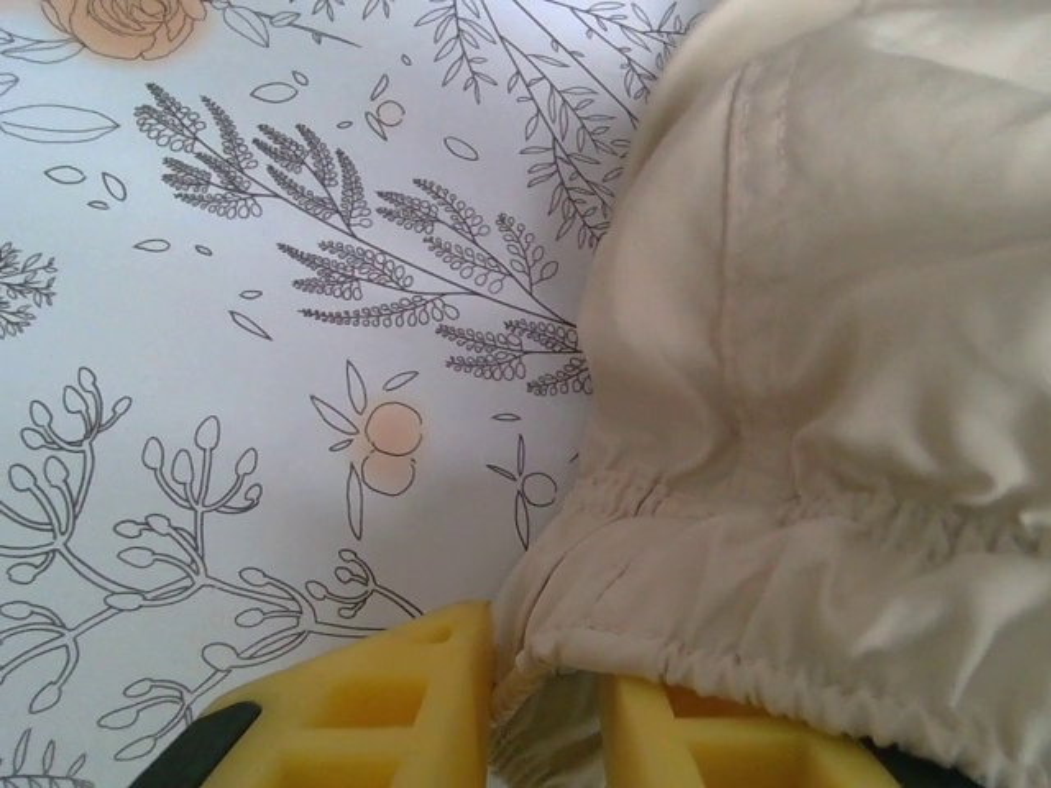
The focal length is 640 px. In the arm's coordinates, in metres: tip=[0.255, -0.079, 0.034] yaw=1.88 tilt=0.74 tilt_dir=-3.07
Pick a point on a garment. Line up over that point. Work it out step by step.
Garment: at (800, 532)
Going straight down, the gripper lands at: (543, 629)
Offset right in the image ≈ 0.026 m
Offset up in the image ≈ 0.013 m
Image right, in the arm's axes = (cos(yaw), sin(yaw)) = (cos(1.88), sin(1.88)) = (-0.304, 0.953)
Image up, in the arm's axes = (-sin(yaw), cos(yaw)) = (-0.953, -0.304)
Move = offset right × image right + offset up × image up = 0.026 × (-0.304, 0.953) + 0.013 × (-0.953, -0.304) = (-0.020, 0.021) m
Goal = tip + move = (0.255, -0.079) + (-0.020, 0.021) = (0.235, -0.058) m
Distance to move = √((-0.020)² + 0.021²) = 0.029 m
Lined up to begin with (within 0.02 m)? 0.029 ≥ 0.02, so no
